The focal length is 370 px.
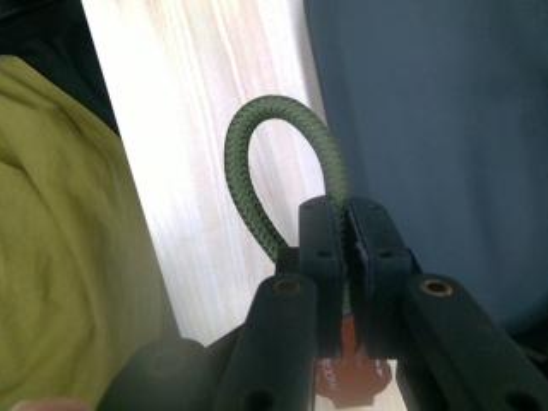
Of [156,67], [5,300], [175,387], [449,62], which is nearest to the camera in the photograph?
[175,387]

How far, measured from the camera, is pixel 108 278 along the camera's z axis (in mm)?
297

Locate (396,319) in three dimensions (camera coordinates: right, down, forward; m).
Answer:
(0.026, 0.024, 0.076)

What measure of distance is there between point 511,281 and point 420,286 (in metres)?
0.203

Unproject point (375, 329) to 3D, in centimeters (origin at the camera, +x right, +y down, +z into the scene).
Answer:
(2.2, 2.6, 7.7)

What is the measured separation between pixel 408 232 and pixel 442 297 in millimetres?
175

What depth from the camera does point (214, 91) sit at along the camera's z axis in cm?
23.8

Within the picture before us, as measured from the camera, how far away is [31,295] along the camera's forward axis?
0.946ft

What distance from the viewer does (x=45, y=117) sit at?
294 mm

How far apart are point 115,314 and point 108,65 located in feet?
0.605

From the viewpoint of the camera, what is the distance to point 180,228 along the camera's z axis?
25.2cm

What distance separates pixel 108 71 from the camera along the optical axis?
0.245 meters

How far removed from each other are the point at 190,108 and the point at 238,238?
8.9 cm

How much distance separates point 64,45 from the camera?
0.339 metres

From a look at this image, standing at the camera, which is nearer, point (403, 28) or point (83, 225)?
point (403, 28)

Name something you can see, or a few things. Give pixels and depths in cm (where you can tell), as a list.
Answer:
- pale table (202,129): 24.2 cm
- reddish tag (346,370)

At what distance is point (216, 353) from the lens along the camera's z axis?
63mm

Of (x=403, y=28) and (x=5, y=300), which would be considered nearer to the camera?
(x=403, y=28)
